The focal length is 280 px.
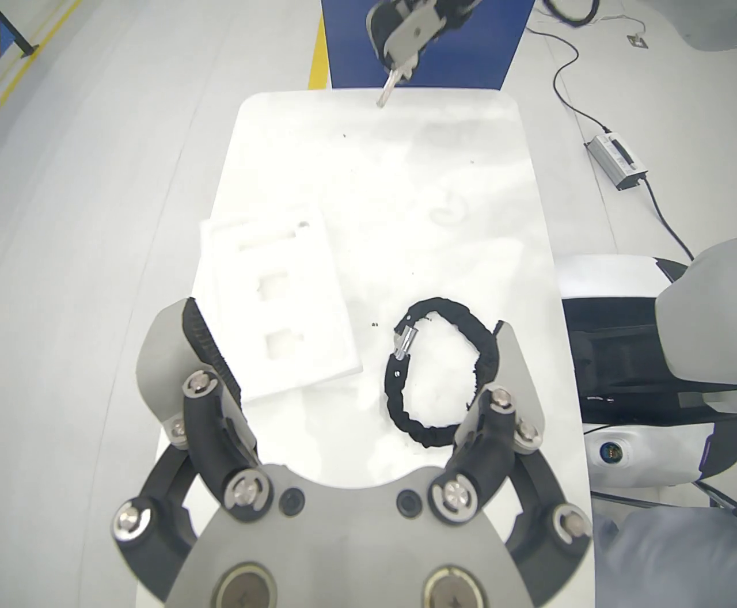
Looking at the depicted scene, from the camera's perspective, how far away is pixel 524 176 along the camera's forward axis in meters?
0.494

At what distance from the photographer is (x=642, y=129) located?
1.279 m

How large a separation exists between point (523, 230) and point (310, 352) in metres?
0.407

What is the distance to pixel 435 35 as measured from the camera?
21.0 centimetres

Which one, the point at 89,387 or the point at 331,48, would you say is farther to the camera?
the point at 89,387

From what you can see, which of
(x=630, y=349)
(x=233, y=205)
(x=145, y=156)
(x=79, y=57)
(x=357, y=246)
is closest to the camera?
(x=357, y=246)

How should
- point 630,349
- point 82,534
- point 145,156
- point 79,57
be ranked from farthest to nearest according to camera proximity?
1. point 79,57
2. point 145,156
3. point 82,534
4. point 630,349

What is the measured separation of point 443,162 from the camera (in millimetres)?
516

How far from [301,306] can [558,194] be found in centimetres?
136.5

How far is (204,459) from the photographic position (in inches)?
2.73

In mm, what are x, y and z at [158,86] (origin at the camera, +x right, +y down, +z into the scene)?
(-1162, -1323, 1526)

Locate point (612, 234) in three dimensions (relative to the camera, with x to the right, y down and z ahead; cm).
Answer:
(111.1, -32.0, 111.5)

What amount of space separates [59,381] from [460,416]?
147.3 centimetres

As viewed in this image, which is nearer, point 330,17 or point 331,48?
point 330,17

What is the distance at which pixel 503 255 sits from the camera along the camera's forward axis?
0.449 m

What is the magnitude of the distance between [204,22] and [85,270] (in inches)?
73.54

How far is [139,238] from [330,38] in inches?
45.31

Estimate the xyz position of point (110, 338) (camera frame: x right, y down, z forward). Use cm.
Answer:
(-97.7, 11.8, 106.4)

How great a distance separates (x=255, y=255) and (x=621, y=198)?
1606 mm

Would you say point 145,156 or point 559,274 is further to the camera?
point 145,156

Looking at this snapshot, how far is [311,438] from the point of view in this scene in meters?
0.373

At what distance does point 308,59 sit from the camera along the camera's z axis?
151.6 centimetres

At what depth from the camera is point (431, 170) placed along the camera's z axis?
511mm
